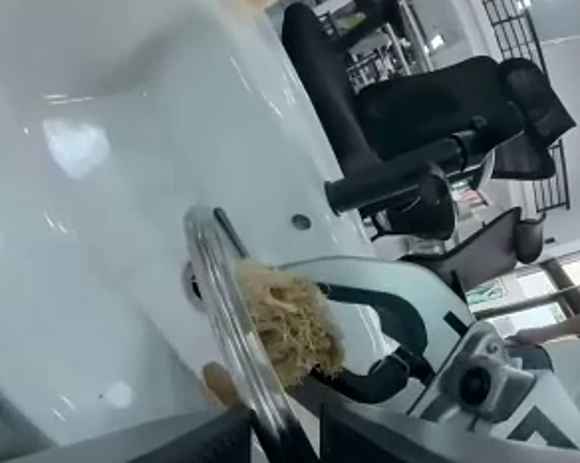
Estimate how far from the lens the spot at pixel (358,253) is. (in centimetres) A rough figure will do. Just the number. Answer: 39
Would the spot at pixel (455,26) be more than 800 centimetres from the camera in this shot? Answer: Nope.
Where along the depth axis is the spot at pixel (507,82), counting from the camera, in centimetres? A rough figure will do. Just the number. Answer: 86
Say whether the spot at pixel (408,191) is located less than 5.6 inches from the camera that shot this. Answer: Nope.
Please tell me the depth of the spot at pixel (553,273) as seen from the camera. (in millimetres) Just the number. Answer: 4084
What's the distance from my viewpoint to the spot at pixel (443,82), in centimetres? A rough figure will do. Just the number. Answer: 92
